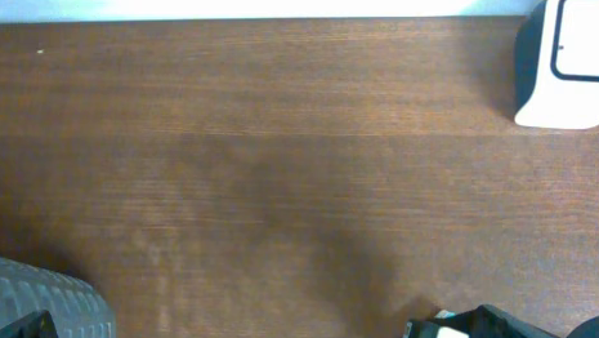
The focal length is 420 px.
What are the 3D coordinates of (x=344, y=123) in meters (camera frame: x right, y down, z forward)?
(0.050, -0.051, 0.480)

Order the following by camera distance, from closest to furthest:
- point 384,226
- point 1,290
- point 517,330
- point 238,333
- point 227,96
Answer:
point 517,330 < point 1,290 < point 238,333 < point 384,226 < point 227,96

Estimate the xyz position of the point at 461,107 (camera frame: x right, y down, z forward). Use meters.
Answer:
(0.182, -0.069, 0.489)

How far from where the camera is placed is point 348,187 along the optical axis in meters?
0.460

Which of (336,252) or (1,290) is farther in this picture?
(336,252)

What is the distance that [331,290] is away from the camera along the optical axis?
1.408ft

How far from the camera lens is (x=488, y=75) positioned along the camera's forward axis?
0.501 meters

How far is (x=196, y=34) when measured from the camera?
1.659ft

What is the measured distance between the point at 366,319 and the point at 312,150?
0.611ft

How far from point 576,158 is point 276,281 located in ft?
1.155

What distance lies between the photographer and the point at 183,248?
436 millimetres

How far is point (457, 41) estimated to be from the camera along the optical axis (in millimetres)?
512

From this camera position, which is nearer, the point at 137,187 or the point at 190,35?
the point at 137,187

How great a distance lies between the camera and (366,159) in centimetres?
46.9

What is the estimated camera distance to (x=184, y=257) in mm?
433

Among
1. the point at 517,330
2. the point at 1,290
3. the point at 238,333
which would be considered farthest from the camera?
the point at 238,333

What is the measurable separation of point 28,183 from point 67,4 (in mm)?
219

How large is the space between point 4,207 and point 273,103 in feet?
1.070

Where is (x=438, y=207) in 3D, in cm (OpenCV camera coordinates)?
(14.7, 4.1, 45.7)

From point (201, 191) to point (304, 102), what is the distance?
6.09 inches

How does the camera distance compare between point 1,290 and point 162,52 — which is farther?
point 162,52

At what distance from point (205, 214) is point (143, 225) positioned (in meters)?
0.069

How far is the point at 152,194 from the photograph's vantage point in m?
0.451
